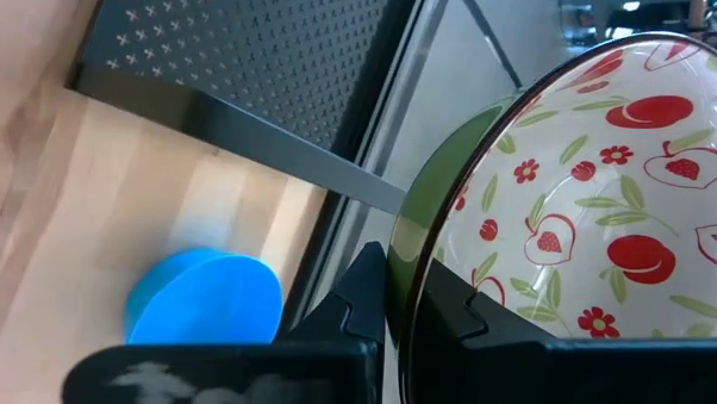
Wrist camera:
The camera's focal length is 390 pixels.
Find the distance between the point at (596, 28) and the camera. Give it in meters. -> 3.023 m
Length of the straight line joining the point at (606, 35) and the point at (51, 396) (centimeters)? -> 382.6 cm
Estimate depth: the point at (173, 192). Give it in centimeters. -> 28.0 cm
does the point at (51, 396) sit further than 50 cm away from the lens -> No
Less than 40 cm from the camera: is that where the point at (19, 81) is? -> Yes
